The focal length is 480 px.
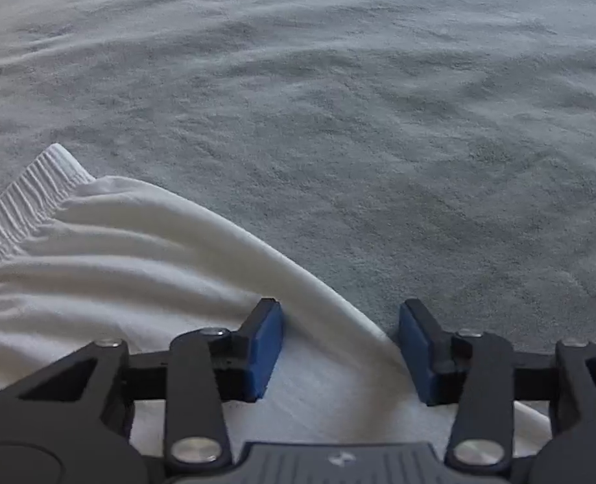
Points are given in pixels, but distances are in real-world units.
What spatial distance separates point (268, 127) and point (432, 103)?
83 millimetres

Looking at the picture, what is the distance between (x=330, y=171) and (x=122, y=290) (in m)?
0.10

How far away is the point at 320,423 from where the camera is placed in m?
0.13

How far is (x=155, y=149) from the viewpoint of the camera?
0.738 ft

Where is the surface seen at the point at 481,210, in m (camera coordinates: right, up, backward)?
(0.074, 0.012, -0.185)

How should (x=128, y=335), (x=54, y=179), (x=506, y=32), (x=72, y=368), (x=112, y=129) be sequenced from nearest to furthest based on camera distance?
1. (x=72, y=368)
2. (x=128, y=335)
3. (x=54, y=179)
4. (x=112, y=129)
5. (x=506, y=32)

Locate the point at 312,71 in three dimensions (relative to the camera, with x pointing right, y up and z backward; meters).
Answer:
(0.007, 0.093, -0.253)

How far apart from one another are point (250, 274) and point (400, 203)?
0.244 ft

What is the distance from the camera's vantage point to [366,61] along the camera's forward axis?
0.25 m

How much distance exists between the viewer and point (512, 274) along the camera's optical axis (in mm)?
166

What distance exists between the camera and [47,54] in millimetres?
304

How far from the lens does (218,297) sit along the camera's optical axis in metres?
0.15

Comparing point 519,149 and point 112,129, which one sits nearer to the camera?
point 519,149

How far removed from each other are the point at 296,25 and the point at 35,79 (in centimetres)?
18.5

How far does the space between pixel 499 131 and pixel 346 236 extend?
0.312ft

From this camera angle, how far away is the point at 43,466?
0.05 metres

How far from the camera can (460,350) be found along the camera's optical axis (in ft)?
0.32

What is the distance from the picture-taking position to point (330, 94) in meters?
0.24

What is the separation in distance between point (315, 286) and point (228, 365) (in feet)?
0.17

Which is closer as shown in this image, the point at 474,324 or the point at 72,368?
the point at 72,368

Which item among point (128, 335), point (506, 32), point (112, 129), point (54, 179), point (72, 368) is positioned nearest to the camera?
point (72, 368)

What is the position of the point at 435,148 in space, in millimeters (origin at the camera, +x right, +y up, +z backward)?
(62, 42, -208)

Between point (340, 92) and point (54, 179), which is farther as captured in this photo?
point (340, 92)
